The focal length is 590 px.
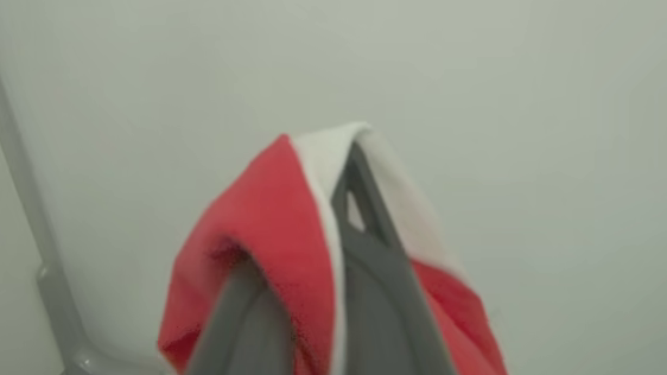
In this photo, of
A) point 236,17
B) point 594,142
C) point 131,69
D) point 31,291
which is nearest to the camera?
point 594,142

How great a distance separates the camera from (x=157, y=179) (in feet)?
2.384

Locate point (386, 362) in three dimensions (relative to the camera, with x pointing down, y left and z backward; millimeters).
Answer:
(19, -6, -66)

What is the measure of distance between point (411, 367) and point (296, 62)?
55.1cm

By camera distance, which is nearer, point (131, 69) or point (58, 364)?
point (131, 69)

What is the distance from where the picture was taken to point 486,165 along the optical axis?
57.3cm

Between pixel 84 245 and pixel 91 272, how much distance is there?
44mm

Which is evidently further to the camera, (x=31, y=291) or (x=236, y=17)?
(x=31, y=291)

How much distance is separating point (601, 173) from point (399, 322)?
52.2 centimetres

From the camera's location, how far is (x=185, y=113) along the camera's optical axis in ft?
2.190

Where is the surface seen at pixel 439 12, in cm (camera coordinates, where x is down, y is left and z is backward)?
(-15.6, -9.4, -52.4)

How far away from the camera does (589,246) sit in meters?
0.574

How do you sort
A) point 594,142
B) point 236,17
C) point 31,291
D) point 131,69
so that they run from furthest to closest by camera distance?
point 31,291, point 131,69, point 236,17, point 594,142

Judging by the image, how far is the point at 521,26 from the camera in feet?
1.658

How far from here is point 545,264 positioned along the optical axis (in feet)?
1.964

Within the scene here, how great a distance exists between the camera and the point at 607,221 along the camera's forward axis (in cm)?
55.7

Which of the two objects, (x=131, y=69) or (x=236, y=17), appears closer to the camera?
(x=236, y=17)

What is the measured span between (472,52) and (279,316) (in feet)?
1.616

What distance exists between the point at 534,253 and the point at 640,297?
99mm

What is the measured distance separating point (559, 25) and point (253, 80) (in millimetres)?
300

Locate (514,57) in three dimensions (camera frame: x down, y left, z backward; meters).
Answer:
(-0.113, -0.157, -0.519)

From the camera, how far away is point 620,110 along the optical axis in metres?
0.509

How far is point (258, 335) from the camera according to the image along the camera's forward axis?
2.80 inches
